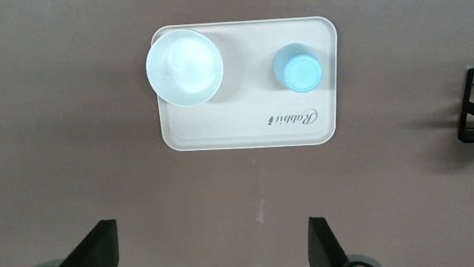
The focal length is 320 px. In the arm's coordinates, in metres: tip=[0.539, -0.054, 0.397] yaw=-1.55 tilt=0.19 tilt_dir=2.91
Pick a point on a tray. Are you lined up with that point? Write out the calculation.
Tray: at (253, 113)
Where the gripper would land: (239, 75)
Gap right in the image ≈ 0.024 m
Gap up in the image ≈ -0.069 m
Image right, in the arm's axes = (cos(yaw), sin(yaw)) = (cos(-1.55), sin(-1.55)) = (0.021, -1.000)
Image up, in the arm's axes = (-sin(yaw), cos(yaw)) = (1.000, 0.021)
Move = gap right × image right + gap up × image up = 0.024 × (0.021, -1.000) + (-0.069) × (1.000, 0.021) = (-0.068, -0.025) m
New position = tip + move = (0.539, -0.054) + (-0.068, -0.025) = (0.471, -0.079) m
Length of the move = √((-0.068)² + (-0.025)²) = 0.072 m
Lined up (within 0.02 m)? 0.072 ≥ 0.02, so no
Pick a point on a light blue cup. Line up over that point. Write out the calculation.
Light blue cup: at (297, 69)
Where the gripper would land: (239, 75)
Gap right in the image ≈ 0.082 m
Gap up in the image ≈ 0.027 m
Image right, in the arm's axes = (cos(yaw), sin(yaw)) = (cos(-1.55), sin(-1.55)) = (0.021, -1.000)
Image up, in the arm's axes = (-sin(yaw), cos(yaw)) = (1.000, 0.021)
Move = gap right × image right + gap up × image up = 0.082 × (0.021, -1.000) + 0.027 × (1.000, 0.021) = (0.029, -0.081) m
New position = tip + move = (0.539, -0.054) + (0.029, -0.081) = (0.568, -0.135) m
Length of the move = √(0.029² + (-0.081)²) = 0.086 m
Lined up before moving (within 0.02 m)? 0.086 ≥ 0.02, so no
